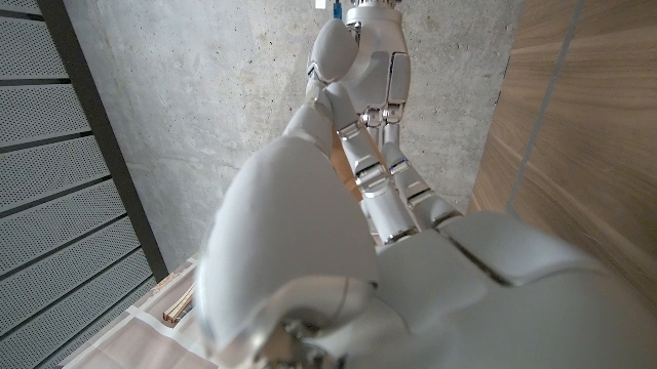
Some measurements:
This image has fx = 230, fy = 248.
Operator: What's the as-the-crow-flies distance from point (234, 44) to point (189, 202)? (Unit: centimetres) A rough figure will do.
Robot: 72 cm.
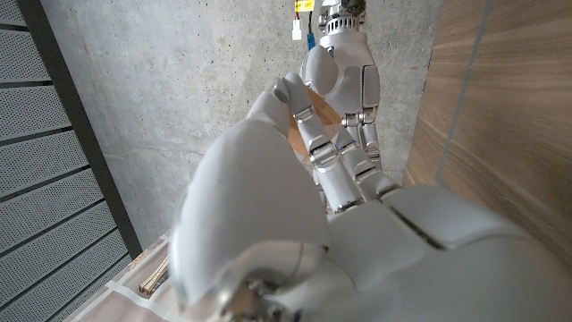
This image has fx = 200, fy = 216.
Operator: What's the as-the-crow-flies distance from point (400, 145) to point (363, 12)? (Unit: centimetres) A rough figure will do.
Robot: 55 cm.
